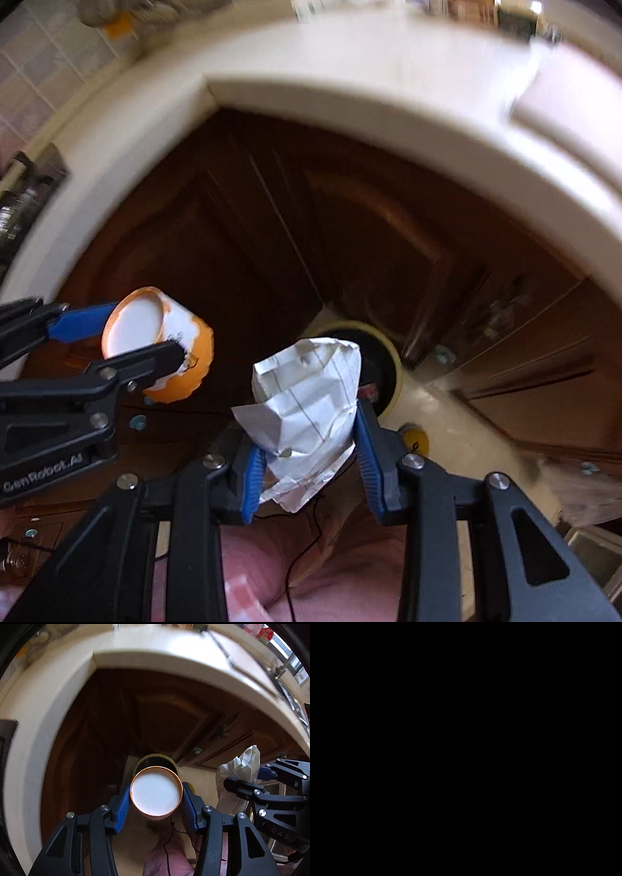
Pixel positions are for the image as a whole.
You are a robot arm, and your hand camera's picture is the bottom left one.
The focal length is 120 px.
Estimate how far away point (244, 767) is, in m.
0.10
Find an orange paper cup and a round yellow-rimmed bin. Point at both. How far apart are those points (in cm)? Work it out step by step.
Orange paper cup: pixel (156, 792), depth ≈ 10.7 cm
Round yellow-rimmed bin: pixel (157, 760), depth ≈ 68.1 cm
Difference across the image ≈ 1.5 cm
Depth difference = 68.1 - 10.7 = 57.4 cm
Distance = √(difference across the image² + depth difference²) = √(1.5² + 57.4²) = 57.4 cm
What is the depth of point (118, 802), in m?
0.08
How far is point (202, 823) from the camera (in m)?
0.06
